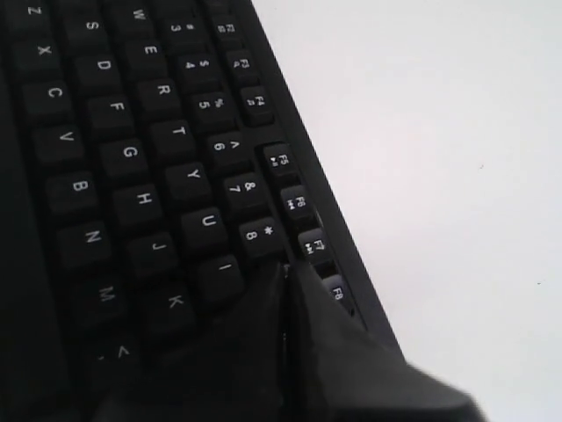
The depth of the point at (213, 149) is 16.9 cm.
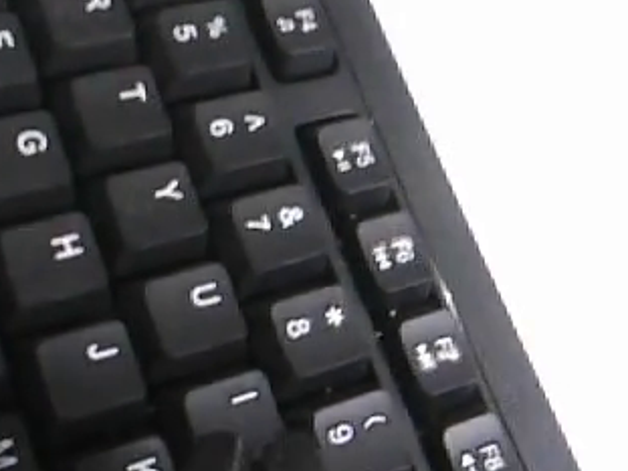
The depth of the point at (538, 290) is 21.5 cm.
